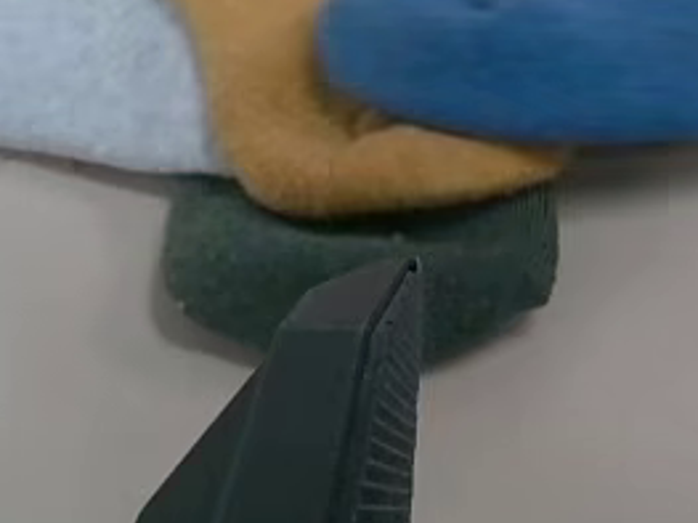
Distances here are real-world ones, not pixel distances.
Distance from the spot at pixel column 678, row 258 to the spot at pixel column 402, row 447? 11.5 centimeters.
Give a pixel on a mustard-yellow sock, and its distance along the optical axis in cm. column 250, row 11, 25.8 centimeters
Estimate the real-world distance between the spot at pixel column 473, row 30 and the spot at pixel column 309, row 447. 14.8 centimeters.
